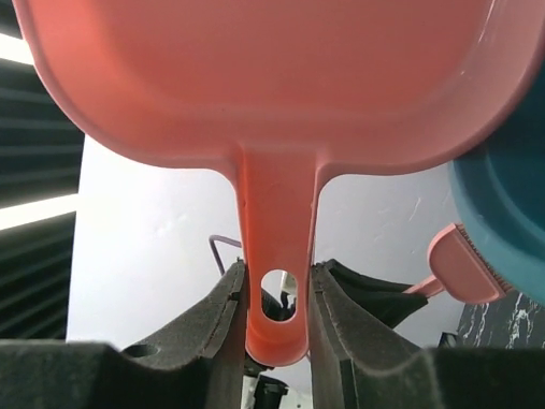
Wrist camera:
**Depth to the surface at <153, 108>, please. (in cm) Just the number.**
14.3

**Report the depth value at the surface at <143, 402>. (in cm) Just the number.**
4.4

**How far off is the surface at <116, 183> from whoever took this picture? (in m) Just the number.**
1.049

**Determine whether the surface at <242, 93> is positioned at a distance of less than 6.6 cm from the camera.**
nope

